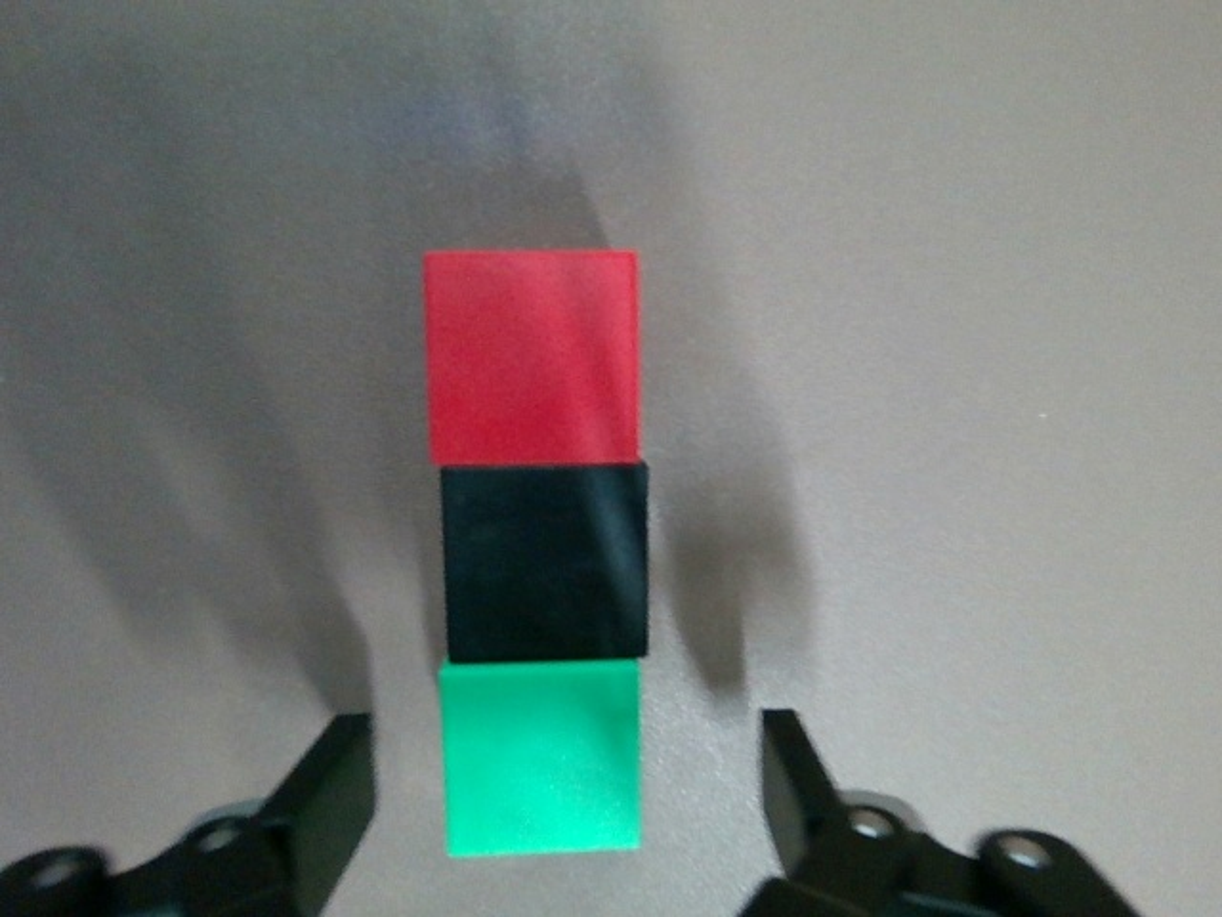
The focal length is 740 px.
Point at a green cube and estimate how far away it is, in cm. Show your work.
Pixel: (545, 759)
Edge pixels: (444, 759), (641, 757)
Span in the image = √((641 - 444)² + (759 - 757)²) = 197 px
Real span ≈ 3.5 cm
Depth = focal length · real span / span in the image = 740 · 3.5 / 197 = 13.1 cm
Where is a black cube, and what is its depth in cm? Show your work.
Pixel: (545, 564)
Edge pixels: (445, 566), (645, 561)
Span in the image = √((645 - 445)² + (566 - 561)²) = 200 px
Real span ≈ 3.5 cm
Depth = focal length · real span / span in the image = 740 · 3.5 / 200 = 12.9 cm
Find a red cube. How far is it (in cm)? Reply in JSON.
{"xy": [533, 356], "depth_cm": 12.2}
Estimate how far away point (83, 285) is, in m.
0.148
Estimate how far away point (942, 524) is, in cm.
16.5
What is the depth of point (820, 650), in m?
0.166
